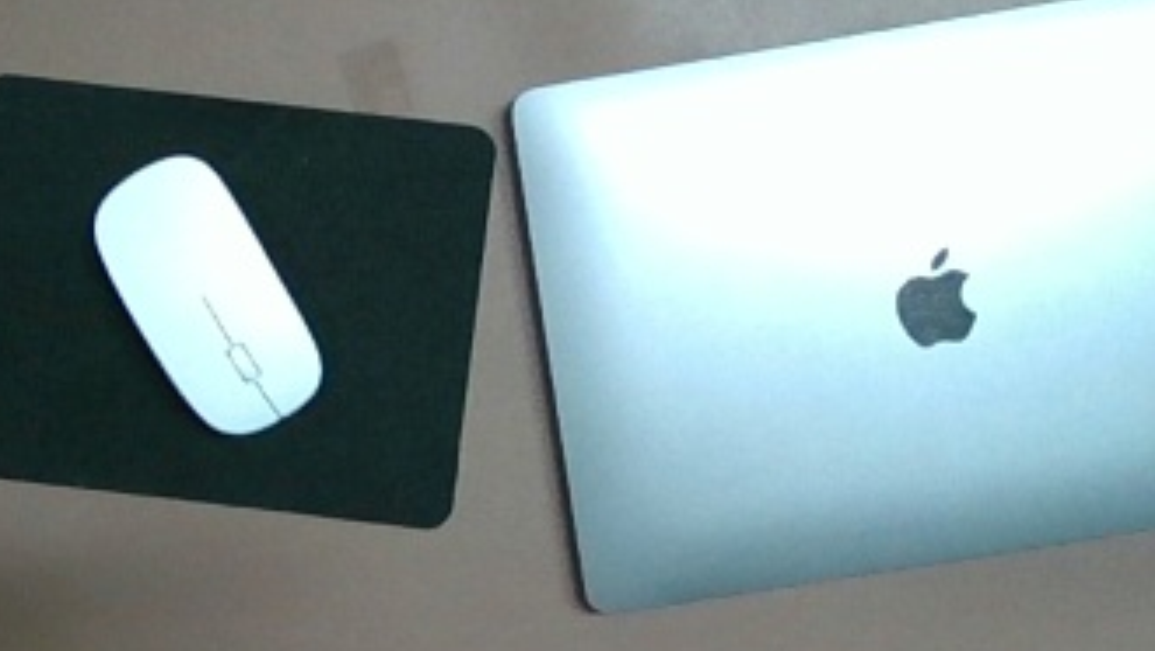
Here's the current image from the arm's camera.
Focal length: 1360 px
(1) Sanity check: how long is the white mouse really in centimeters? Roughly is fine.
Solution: 11 cm
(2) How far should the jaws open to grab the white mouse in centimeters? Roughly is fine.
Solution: 6 cm
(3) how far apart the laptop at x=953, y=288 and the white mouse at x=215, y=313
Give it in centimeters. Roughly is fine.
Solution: 29 cm
